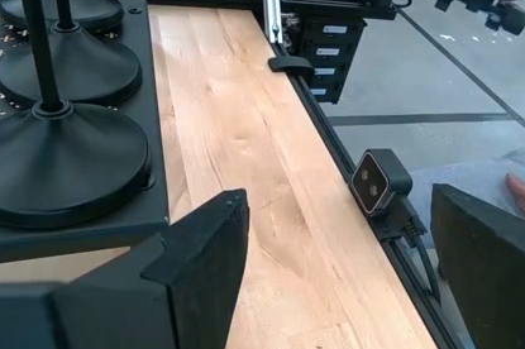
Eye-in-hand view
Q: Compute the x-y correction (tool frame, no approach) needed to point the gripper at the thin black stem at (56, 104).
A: left 106 mm, then up 13 mm
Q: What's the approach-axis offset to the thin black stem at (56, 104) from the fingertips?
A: 53 mm
